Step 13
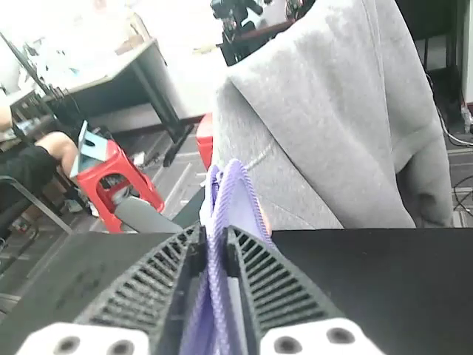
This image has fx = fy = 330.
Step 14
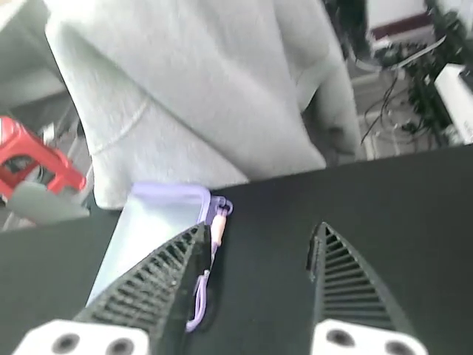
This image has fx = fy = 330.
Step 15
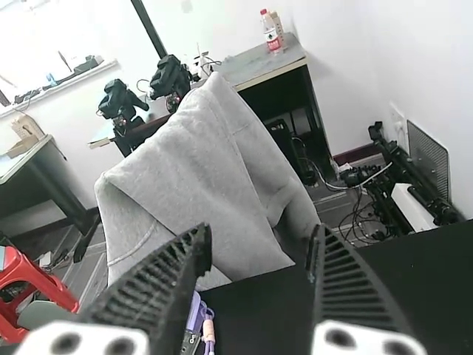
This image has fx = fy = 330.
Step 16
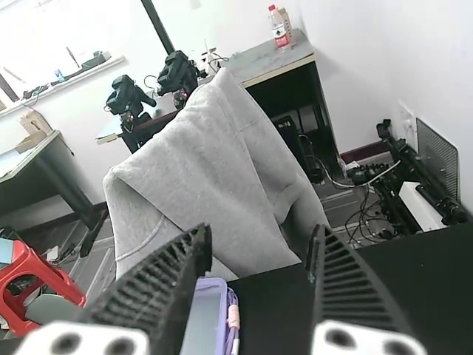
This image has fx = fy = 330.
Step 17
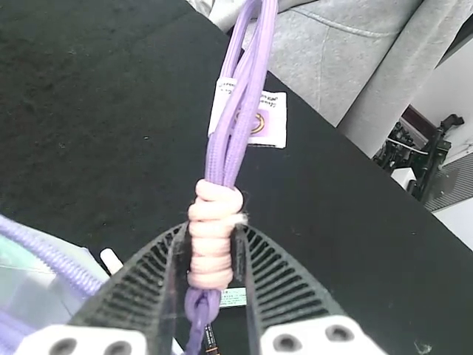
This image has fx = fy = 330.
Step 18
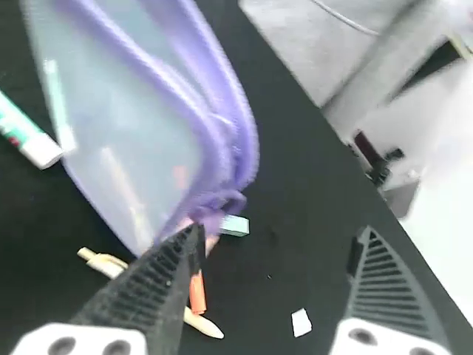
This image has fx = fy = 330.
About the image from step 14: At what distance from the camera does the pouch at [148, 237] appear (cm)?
~42.7 cm.

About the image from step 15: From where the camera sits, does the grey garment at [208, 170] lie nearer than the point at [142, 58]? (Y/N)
Y.

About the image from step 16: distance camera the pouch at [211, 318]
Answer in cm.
~48.3 cm.

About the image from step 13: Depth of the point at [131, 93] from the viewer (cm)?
~256.3 cm.

